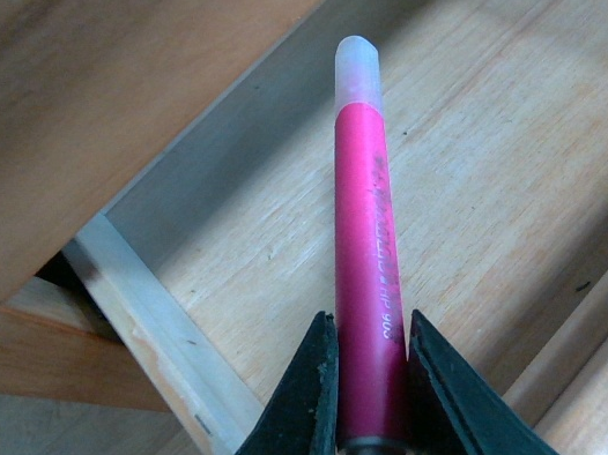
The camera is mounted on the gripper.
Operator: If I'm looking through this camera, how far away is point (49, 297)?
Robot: Approximately 7.9 inches.
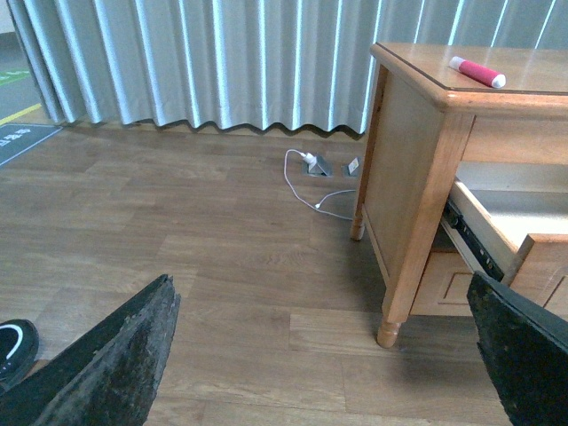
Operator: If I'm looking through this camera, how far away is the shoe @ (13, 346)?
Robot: Approximately 24.4 inches.
